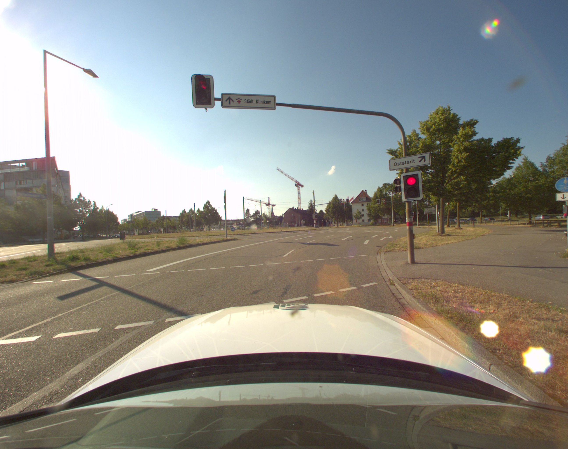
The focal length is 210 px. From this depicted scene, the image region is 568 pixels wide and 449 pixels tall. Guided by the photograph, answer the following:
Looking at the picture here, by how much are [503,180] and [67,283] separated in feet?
147

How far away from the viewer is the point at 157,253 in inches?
485

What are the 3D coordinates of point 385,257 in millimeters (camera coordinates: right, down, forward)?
(4108, 1443, 8973)

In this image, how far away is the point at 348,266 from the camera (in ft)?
24.3

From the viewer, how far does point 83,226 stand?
57623mm

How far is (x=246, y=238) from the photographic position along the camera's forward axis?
2362 centimetres

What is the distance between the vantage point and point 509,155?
12.7 meters

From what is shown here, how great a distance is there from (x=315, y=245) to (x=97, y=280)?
1131 centimetres

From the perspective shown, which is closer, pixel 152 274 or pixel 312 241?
pixel 152 274

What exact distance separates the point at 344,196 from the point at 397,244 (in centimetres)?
3612

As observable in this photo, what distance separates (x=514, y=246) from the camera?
31.2 feet

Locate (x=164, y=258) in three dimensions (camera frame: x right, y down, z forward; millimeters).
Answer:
(-5940, 1678, 10240)

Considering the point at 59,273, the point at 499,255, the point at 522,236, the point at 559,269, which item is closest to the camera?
the point at 559,269

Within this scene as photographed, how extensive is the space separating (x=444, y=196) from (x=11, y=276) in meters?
22.6

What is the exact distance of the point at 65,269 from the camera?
296 inches

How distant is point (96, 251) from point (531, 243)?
23.7 metres

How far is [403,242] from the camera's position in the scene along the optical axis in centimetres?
1345

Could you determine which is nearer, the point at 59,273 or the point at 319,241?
the point at 59,273

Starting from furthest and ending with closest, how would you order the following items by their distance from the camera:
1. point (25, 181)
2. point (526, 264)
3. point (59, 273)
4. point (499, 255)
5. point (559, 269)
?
point (25, 181) → point (499, 255) → point (59, 273) → point (526, 264) → point (559, 269)

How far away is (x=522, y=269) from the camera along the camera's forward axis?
573 centimetres

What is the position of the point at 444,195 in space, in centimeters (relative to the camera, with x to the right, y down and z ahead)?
(1147, -198, 1552)

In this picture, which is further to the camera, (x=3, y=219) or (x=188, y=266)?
(x=3, y=219)

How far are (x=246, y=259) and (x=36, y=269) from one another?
7.63m
